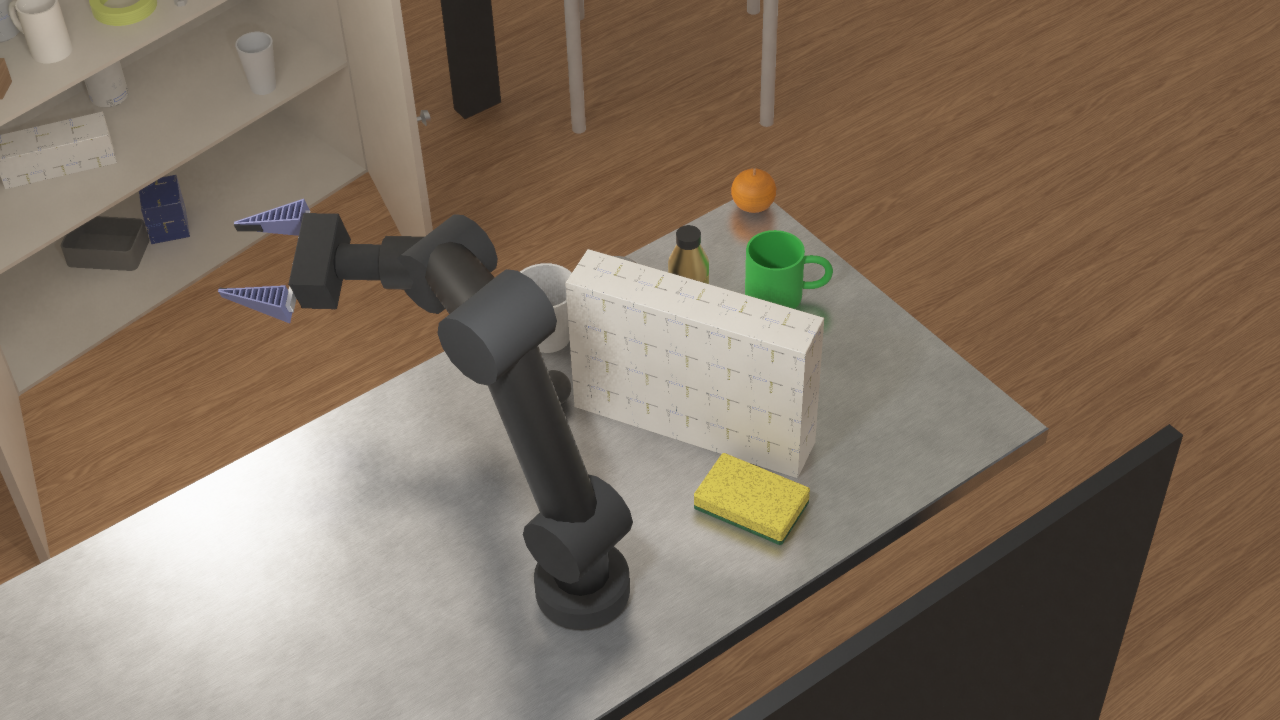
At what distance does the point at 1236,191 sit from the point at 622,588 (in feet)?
6.607

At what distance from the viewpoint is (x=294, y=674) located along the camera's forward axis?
193.5 centimetres

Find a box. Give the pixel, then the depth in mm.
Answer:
[694,361], 2037 mm

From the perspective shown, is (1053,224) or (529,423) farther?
(1053,224)

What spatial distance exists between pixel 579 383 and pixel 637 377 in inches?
3.44

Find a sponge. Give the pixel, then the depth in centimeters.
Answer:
[751, 498], 205.2 centimeters

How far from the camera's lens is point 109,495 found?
3042 mm

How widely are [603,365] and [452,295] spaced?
0.990ft

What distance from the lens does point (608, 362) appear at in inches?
82.75

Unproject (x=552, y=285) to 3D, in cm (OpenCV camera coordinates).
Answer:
(-10.8, -9.2, 225.0)

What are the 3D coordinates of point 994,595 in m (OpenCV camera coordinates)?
(0.372, 0.247, 1.905)

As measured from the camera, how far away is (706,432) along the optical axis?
2116 millimetres

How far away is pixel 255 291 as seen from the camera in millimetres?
2066

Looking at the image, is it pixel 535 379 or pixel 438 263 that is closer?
pixel 535 379

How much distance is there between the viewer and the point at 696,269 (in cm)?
218.5

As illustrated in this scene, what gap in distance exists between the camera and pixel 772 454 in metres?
2.093

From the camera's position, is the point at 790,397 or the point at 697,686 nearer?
the point at 790,397

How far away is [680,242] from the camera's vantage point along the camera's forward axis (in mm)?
2164

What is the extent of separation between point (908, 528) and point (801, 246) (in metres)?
0.396
